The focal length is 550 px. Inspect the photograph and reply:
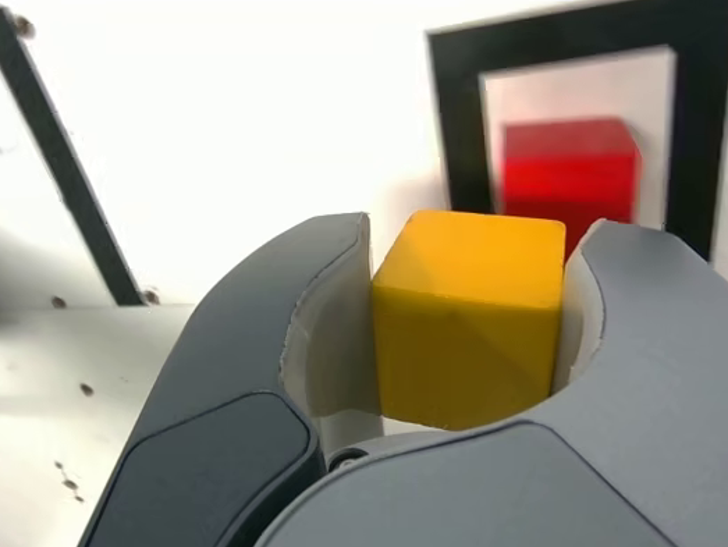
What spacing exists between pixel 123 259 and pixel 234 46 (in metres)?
0.131

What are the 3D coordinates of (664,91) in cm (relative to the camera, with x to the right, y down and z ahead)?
(10.2, -6.2, 18.1)

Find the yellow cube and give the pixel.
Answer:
(469, 313)

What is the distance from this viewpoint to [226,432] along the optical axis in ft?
0.238

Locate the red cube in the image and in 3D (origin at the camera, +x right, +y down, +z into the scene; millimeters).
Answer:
(570, 174), at (61, -29, 161)

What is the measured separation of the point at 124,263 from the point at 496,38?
0.210 metres

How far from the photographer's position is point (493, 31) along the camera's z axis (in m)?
0.185

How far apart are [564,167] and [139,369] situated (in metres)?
0.267

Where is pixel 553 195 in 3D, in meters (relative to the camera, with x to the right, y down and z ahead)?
(0.057, -0.024, 0.164)

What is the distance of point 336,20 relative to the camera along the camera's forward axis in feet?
0.642

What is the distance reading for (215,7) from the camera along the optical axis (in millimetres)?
204

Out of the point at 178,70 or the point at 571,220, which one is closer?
the point at 571,220

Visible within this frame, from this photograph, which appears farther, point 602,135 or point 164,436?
point 602,135

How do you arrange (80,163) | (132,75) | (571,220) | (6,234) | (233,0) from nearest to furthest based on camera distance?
1. (571,220)
2. (233,0)
3. (132,75)
4. (80,163)
5. (6,234)

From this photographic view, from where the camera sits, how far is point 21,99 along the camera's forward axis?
247mm

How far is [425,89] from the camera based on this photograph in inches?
7.88

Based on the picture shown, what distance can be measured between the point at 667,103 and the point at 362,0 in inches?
4.37

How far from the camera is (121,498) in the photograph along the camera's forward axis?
66 mm

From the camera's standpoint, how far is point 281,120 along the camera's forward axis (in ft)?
0.723
